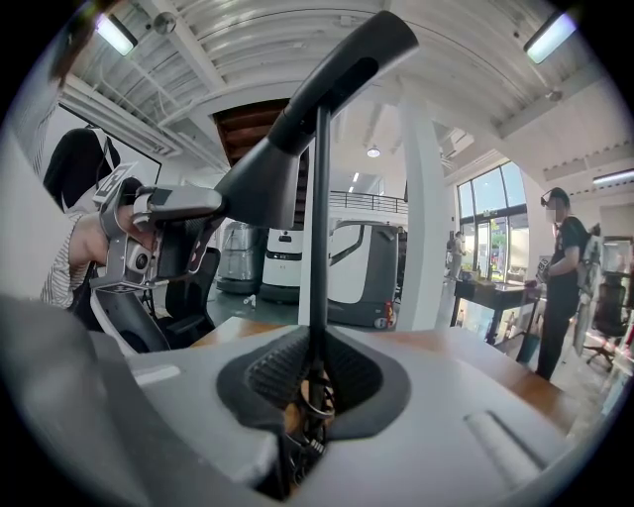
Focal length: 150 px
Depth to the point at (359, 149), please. 16.8 ft
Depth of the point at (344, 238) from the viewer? 4.8 ft
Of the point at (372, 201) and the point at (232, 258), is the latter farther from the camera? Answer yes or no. no
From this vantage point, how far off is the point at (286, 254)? 6.3 ft
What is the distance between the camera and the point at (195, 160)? 7.1 ft
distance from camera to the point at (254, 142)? 5.8 ft
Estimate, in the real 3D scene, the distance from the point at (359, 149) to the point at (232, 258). 19.6 ft
